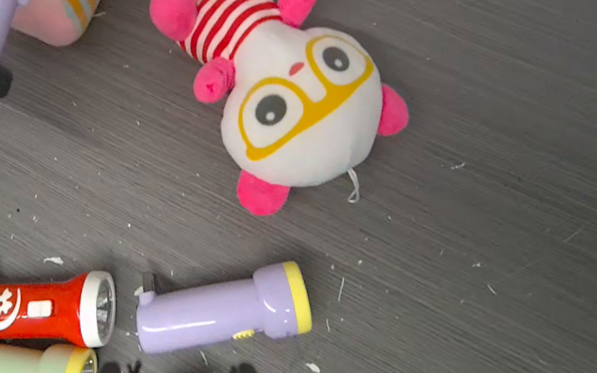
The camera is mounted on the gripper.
point (261, 229) camera distance (inches) ... 15
farther from lens, point (111, 265) or point (568, 244) ... point (568, 244)
point (568, 244)–point (248, 346) distance (inches) ... 10
